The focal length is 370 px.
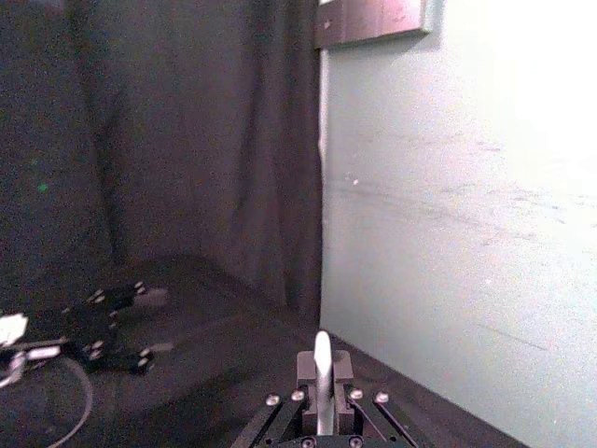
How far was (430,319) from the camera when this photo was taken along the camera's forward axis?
0.774 metres

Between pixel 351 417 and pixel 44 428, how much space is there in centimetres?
41.2

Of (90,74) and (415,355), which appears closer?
(90,74)

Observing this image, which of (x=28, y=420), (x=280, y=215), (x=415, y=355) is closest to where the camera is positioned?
(x=28, y=420)

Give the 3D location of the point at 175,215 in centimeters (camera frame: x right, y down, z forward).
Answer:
(-28.3, -2.2, 84.9)

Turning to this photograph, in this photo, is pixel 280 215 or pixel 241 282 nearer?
pixel 241 282

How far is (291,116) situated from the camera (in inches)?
33.84

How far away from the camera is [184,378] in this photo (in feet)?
1.519

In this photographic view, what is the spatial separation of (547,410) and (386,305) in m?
0.343

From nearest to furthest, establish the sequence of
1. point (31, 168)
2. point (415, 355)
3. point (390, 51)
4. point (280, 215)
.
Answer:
point (31, 168), point (390, 51), point (415, 355), point (280, 215)

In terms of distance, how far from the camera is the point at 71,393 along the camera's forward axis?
16.98 inches

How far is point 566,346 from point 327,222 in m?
0.543

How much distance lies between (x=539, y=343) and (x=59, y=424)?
2.333 feet

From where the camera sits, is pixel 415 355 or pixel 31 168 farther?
pixel 415 355

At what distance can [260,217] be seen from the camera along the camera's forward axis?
92.0 centimetres

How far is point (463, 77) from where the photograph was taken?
0.640 m

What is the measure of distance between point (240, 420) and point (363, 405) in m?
0.325

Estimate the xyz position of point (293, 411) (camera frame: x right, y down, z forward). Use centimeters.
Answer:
(-0.2, 6.2, 12.2)

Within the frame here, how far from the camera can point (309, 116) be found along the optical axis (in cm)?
86.1

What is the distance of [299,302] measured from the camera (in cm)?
97.4

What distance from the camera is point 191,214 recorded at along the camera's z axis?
0.865 metres

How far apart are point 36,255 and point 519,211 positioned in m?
0.891

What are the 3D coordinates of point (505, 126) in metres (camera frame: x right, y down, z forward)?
(0.344, -0.163, 0.606)
